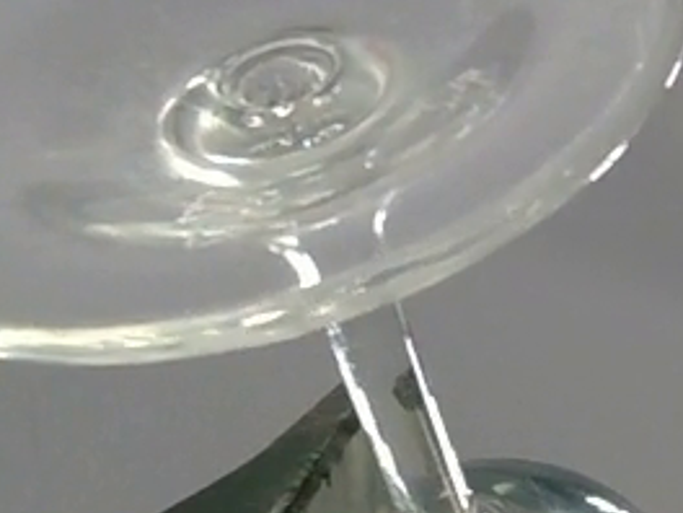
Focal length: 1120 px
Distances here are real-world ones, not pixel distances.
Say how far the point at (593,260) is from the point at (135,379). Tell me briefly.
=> About 329 millimeters.
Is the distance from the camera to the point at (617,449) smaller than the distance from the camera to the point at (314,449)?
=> No
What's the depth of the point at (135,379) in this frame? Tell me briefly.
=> About 795 millimeters from the camera.
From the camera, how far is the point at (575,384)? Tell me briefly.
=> Around 806 millimeters.
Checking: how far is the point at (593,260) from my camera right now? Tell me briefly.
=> Around 800 millimeters.
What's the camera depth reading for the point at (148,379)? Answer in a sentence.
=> The depth is 795 millimeters.
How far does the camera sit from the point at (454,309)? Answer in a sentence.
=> I'd estimate 799 millimeters.
